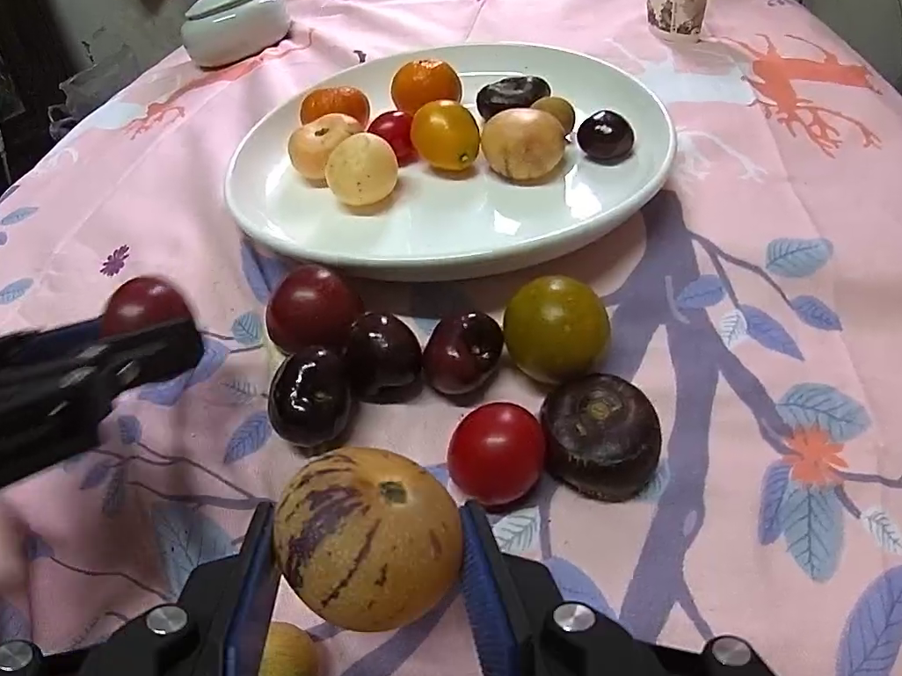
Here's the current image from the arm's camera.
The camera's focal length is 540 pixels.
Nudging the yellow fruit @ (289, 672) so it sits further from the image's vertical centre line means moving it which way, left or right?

left

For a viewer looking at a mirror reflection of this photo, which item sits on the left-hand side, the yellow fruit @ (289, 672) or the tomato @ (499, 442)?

the tomato

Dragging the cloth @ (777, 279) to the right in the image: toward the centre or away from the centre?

away from the centre

